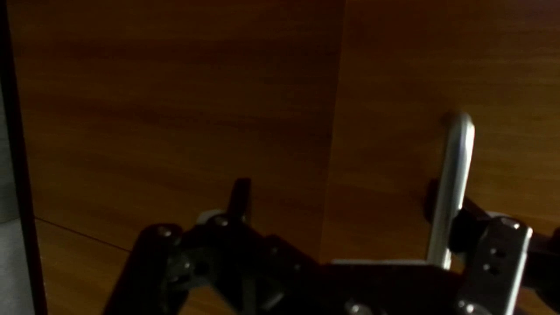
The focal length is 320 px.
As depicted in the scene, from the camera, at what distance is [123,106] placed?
1.653 ft

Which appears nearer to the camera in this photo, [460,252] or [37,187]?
[460,252]

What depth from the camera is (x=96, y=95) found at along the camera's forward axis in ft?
1.72

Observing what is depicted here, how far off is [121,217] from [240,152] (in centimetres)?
28.8

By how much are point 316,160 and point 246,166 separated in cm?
10.1

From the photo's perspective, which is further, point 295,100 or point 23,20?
point 23,20

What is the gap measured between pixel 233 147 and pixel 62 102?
0.35 m

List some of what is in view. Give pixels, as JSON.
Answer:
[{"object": "silver handle", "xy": [453, 174]}]

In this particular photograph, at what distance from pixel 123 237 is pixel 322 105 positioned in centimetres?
43.9

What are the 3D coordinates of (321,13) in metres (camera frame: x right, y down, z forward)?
(0.044, -0.156, 0.347)

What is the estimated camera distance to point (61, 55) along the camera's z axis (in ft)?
1.78

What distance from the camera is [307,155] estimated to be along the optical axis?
15.27 inches

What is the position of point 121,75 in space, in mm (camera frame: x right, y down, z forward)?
(-243, -127, 492)

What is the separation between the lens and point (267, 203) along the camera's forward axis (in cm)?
42.9

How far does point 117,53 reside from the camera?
0.49 meters

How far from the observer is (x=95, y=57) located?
50.9 centimetres

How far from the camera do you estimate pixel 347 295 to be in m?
0.07

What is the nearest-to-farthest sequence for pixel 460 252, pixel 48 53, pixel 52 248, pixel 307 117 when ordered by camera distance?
pixel 460 252
pixel 307 117
pixel 48 53
pixel 52 248
